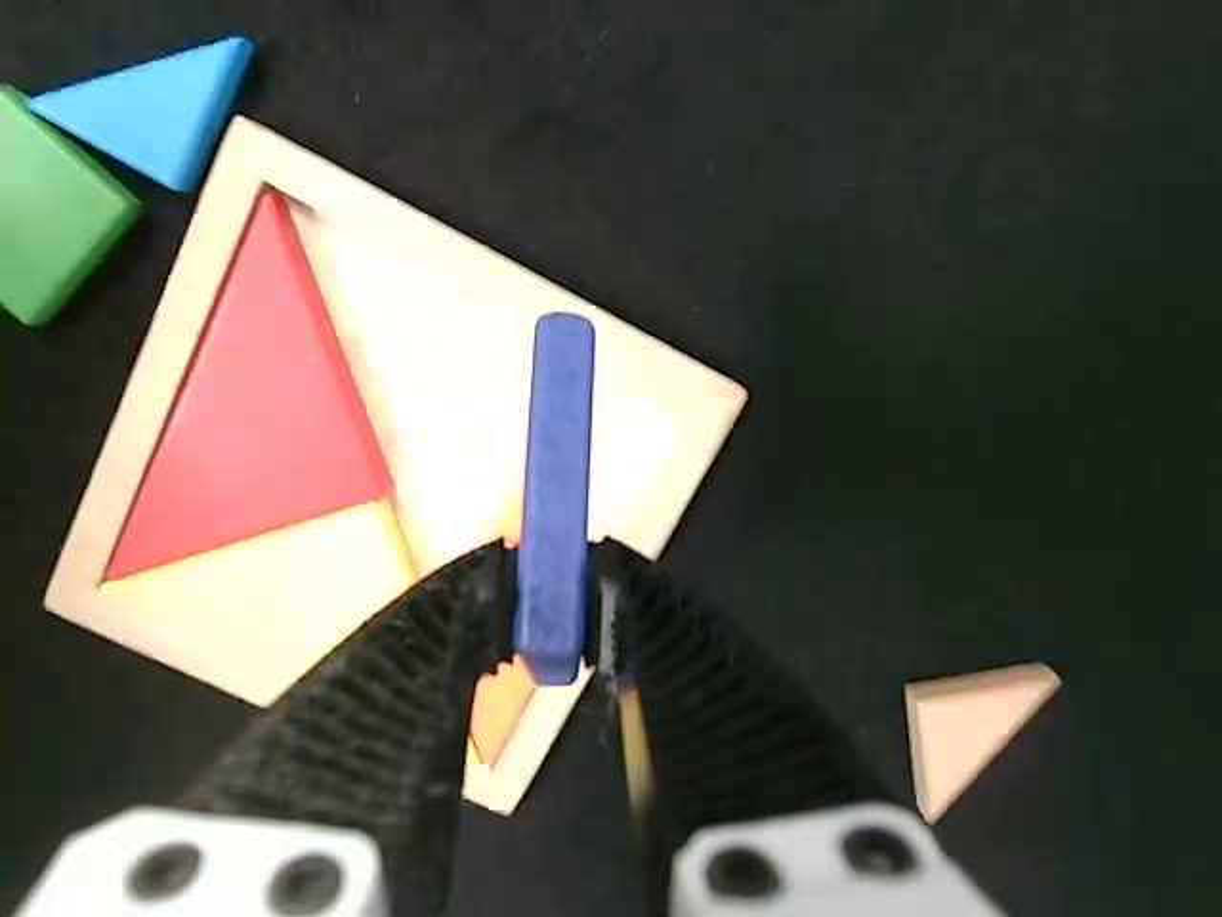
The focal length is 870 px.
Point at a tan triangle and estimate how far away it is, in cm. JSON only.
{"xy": [976, 723], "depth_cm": 21.1}
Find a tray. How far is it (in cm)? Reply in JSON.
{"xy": [466, 335], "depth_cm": 19.4}
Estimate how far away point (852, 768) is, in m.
0.086
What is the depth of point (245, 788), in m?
0.082
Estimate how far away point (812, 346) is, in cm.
19.9
